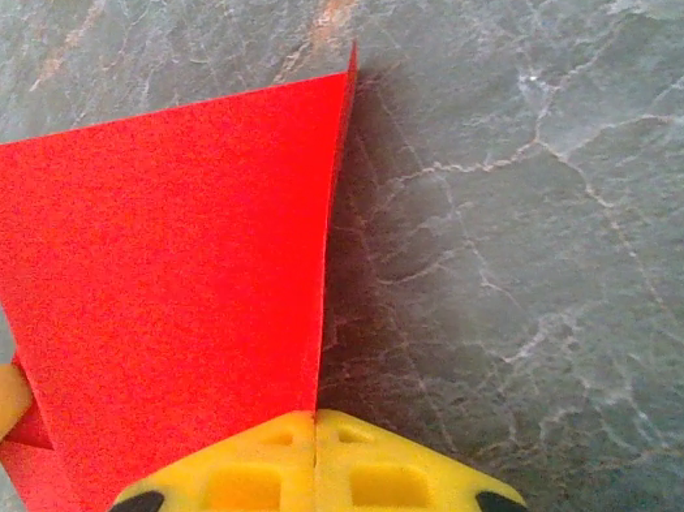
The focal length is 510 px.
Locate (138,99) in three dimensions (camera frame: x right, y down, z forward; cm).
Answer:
(-7.0, -5.4, 17.1)

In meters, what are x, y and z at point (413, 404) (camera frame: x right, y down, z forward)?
(0.014, 0.030, 0.105)

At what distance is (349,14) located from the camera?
0.115 meters

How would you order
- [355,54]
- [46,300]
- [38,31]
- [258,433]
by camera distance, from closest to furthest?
[258,433], [355,54], [46,300], [38,31]

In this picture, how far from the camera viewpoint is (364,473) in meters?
0.071

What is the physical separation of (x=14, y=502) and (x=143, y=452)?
0.164m

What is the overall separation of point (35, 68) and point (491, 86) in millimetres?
225

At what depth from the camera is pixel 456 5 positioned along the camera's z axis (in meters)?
0.099

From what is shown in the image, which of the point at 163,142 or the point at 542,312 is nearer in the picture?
the point at 542,312

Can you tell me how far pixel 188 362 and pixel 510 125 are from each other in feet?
0.292

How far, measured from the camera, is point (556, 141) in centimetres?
8.8

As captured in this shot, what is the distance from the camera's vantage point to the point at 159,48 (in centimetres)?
16.4

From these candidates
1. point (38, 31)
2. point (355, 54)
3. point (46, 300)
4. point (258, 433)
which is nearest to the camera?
point (258, 433)

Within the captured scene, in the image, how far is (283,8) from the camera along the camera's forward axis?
0.128 meters

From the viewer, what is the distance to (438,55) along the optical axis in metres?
0.102

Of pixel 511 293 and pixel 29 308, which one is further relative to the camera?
pixel 29 308

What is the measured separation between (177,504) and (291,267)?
0.193ft

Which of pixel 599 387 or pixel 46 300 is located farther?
pixel 46 300

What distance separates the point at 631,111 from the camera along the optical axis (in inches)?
3.19

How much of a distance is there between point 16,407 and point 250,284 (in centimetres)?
8.9

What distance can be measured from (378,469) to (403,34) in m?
0.084

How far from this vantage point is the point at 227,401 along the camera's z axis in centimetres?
12.0

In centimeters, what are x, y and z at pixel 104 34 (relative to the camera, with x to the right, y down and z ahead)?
(-9.1, -8.5, 18.8)
